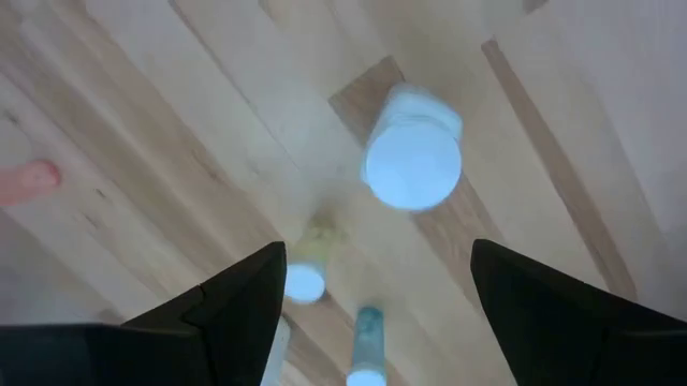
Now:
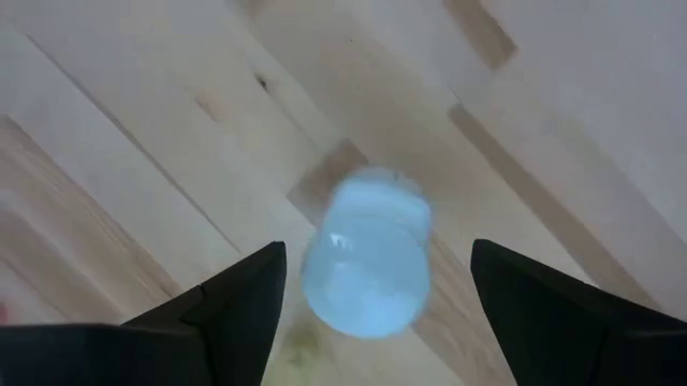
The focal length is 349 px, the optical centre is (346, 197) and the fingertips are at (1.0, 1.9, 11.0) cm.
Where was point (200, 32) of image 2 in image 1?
out of view
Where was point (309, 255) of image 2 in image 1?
[370, 146]
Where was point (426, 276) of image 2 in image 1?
[458, 172]
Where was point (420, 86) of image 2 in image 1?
[462, 17]
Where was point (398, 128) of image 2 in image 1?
[436, 52]
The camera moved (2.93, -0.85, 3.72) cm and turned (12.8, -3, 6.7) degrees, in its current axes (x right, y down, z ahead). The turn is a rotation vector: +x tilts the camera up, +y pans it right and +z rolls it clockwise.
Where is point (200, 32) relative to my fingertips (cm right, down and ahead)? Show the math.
In image 1: out of view, so can't triangulate
Estimated depth: about 17.7 cm
Right of the camera = (x - centre x) * depth / focal length = (200 - 346) * 17.7 / 349 = -7.4 cm
Down from the camera = (y - centre y) * depth / focal length = (32 - 197) * 17.7 / 349 = -8.4 cm
From the fingertips = (right, down, depth) - fingertips = (-7.4, -8.4, 17.7) - (1.0, 1.9, 11.0) = (-8.4, -10.3, 6.7) cm
Would closing now pinch that exact spot? no
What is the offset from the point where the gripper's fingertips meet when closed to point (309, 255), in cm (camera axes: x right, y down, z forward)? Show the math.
In image 1: (370, 146)
Lens distortion: small
Without the rotation = (370, 146) rotated by (-12.8, 3, -6.7) degrees = (387, 221)
Parallax in x = 387 - 309 = 78 px
Pixels from centre = 387 - 346 = 41 px
Depth = (focal length * move right - pixels from centre * move ahead) / parallax = (349 * 2.93 - 41 * 3.72) / 78 = (1022.57 - 152.52) / 78 = 870.05 / 78 = 11.2 cm
Right of the camera = (x - centre x) * depth / focal length = (309 - 346) * 11.2 / 349 = -1.2 cm
Down from the camera = (y - centre y) * depth / focal length = (255 - 197) * 11.2 / 349 = 1.9 cm
From the fingertips = (right, down, depth) - fingertips = (-1.2, 1.9, 11.2) - (1.0, 1.9, 11.0) = (-2.2, 0.0, 0.2) cm
Would closing now pinch that exact spot? maybe
